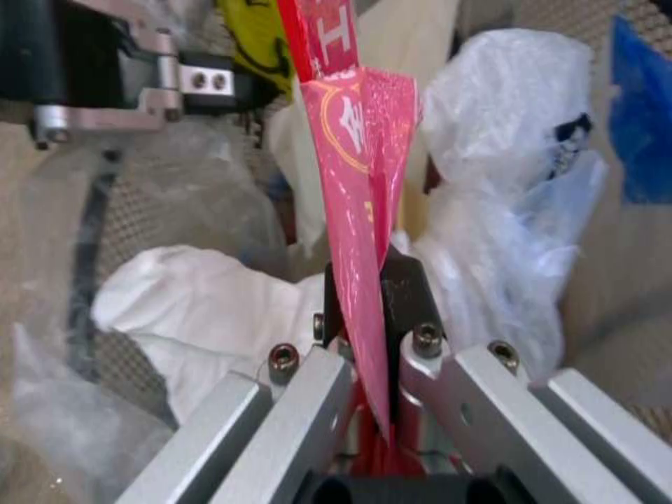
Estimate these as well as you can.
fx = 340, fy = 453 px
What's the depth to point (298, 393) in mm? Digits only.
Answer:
73
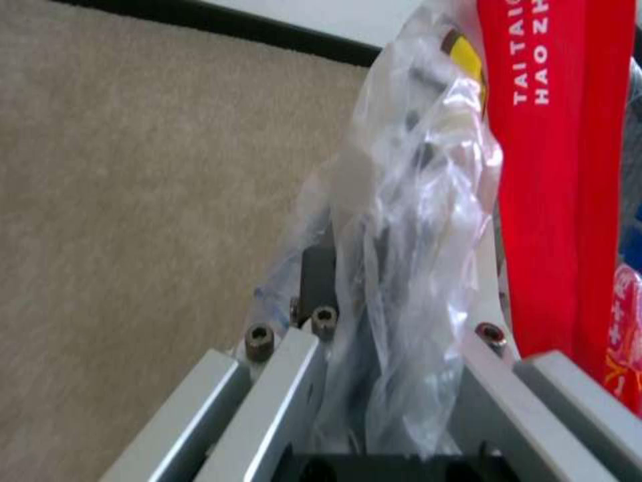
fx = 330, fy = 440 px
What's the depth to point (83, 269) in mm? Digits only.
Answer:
408
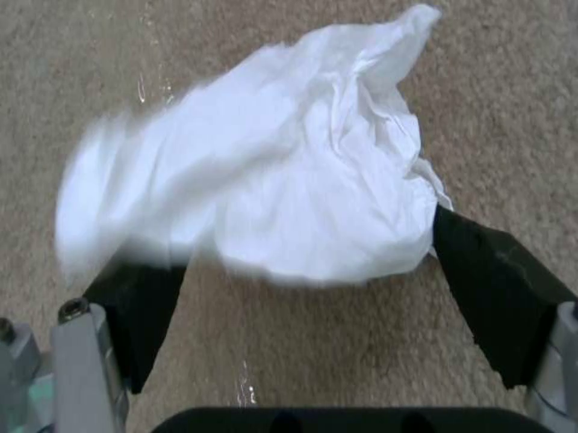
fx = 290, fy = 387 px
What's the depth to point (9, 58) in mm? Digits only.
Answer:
199
